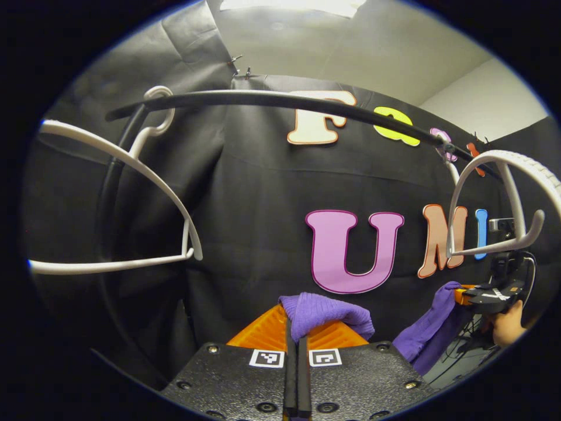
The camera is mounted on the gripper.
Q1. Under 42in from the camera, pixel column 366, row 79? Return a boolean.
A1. false

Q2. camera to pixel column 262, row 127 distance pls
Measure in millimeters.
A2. 597mm

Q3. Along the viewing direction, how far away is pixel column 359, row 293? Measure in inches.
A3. 18.9in

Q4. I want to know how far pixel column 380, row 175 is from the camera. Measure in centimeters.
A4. 54.5cm

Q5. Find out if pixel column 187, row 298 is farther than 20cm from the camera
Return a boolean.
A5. true

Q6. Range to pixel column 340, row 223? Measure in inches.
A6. 20.2in

